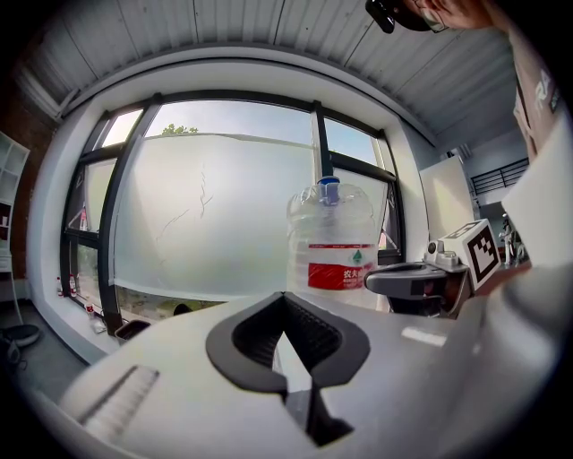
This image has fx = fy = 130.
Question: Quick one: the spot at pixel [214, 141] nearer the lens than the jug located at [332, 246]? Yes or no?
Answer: no

